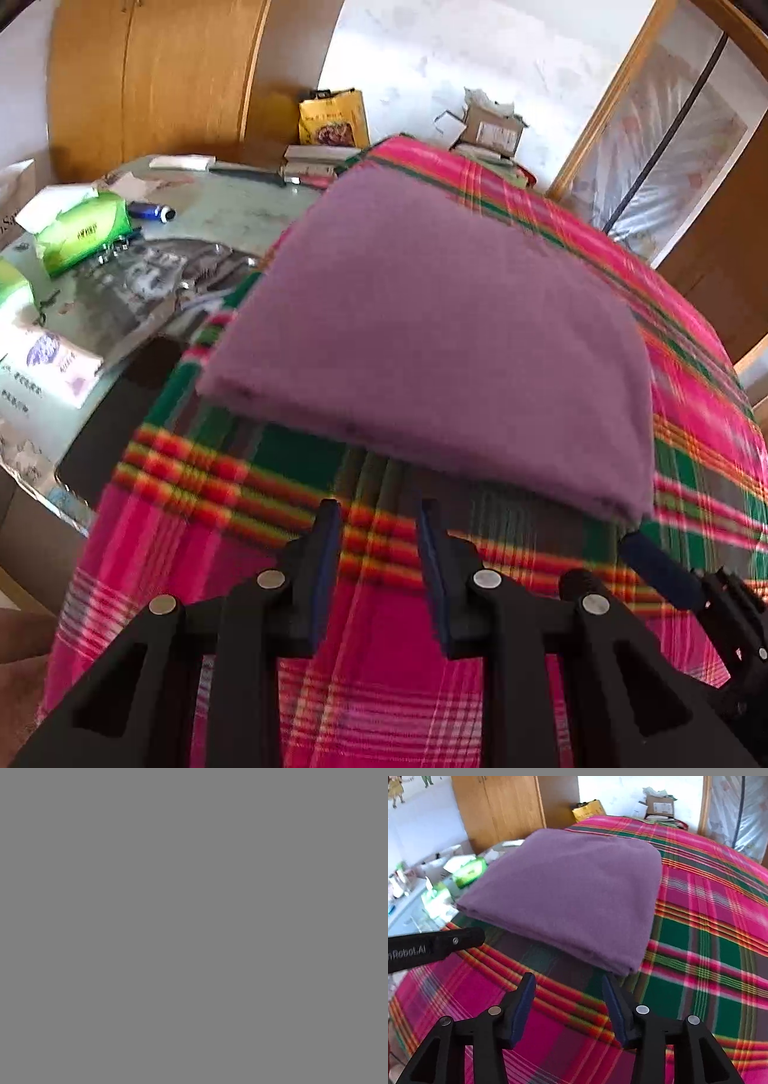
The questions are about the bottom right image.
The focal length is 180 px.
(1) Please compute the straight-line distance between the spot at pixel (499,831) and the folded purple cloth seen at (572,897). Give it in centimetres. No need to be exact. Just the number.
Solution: 121
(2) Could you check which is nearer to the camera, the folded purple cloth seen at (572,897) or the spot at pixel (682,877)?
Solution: folded purple cloth seen at (572,897)
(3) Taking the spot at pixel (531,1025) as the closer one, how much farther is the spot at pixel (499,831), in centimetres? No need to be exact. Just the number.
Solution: 88
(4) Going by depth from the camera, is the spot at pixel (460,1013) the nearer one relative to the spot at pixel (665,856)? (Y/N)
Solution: Y
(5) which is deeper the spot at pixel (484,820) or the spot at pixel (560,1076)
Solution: spot at pixel (484,820)
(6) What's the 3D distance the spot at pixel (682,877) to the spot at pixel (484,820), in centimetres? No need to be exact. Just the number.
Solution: 133
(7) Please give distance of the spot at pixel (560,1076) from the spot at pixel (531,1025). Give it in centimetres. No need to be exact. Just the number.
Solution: 5
